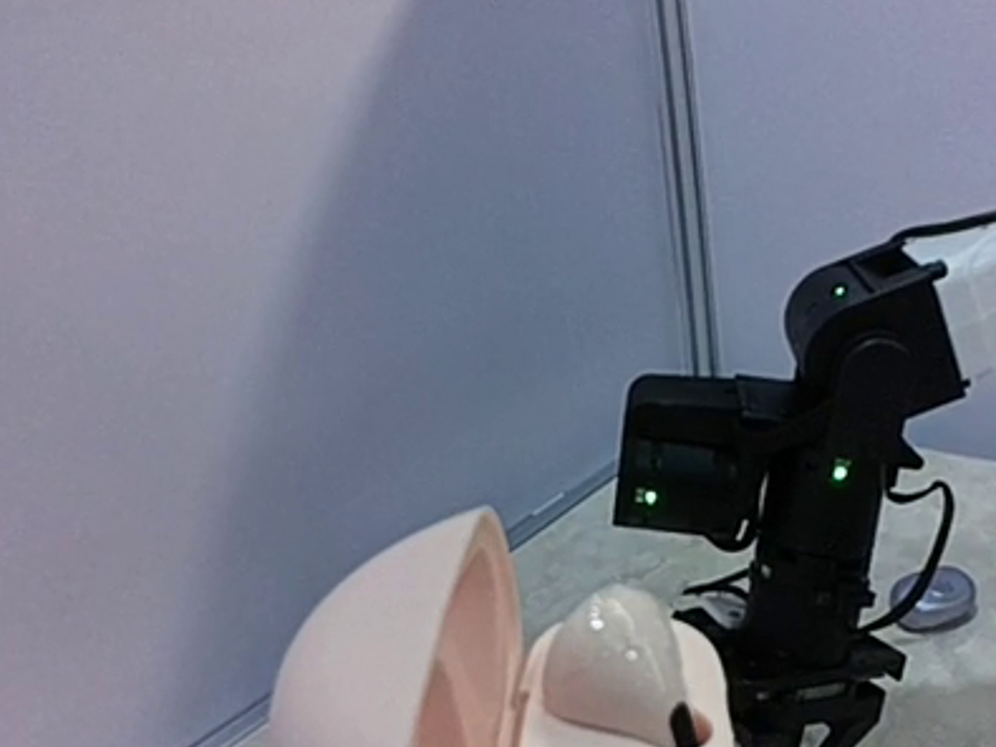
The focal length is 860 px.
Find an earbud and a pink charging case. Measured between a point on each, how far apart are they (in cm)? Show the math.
Earbud: pixel (611, 677), depth ~ 7.7 cm
Pink charging case: pixel (414, 634), depth ~ 6.5 cm
Gap across the image ~ 1.7 cm
Depth gap = 7.7 - 6.5 = 1.2 cm
Total distance = sqrt(gap across the image**2 + depth gap**2) = sqrt(1.7**2 + 1.2**2) = 2.1 cm
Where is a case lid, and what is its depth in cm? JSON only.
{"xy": [394, 697], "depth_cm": 6.0}
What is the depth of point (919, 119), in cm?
75.1
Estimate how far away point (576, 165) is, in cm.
78.6
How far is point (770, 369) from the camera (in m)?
0.963
